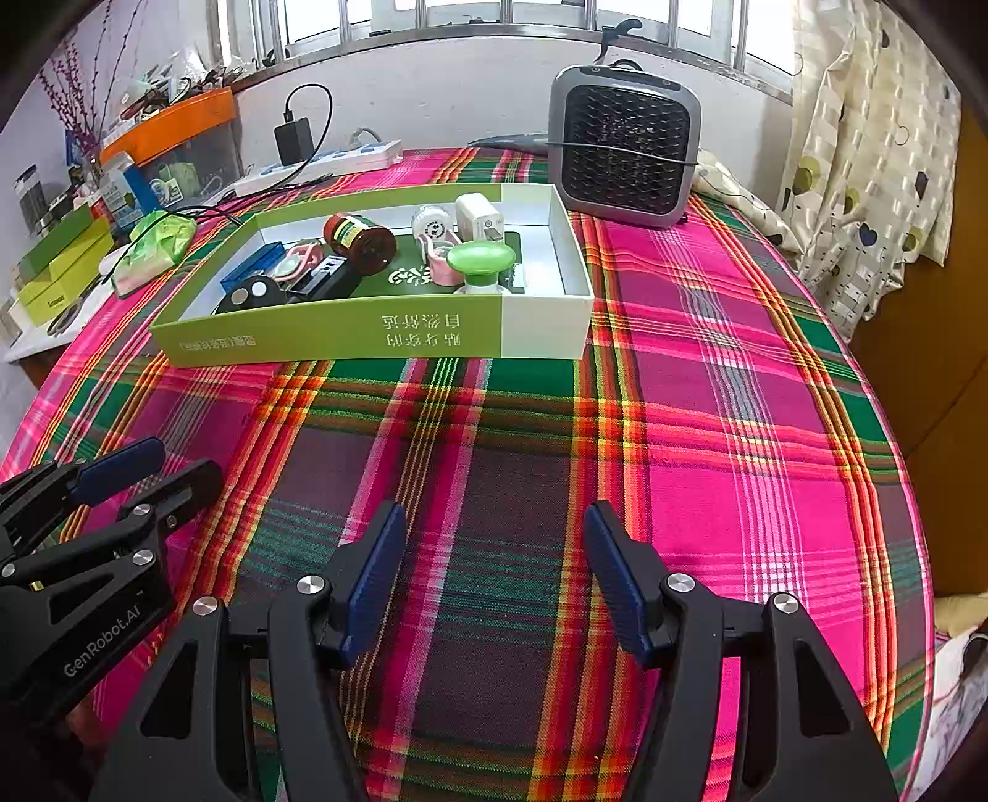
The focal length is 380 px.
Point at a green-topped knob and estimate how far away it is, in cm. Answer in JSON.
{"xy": [478, 260], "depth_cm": 16.6}
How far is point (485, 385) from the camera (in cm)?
16.1
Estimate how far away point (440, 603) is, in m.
0.11
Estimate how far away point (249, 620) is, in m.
0.06
